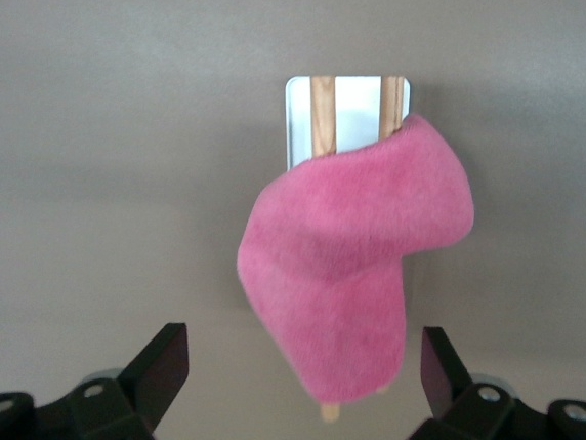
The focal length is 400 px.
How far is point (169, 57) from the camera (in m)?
0.339
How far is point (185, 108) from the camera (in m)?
0.352
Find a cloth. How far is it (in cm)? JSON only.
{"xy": [359, 255], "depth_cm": 24.8}
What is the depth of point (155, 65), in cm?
34.1
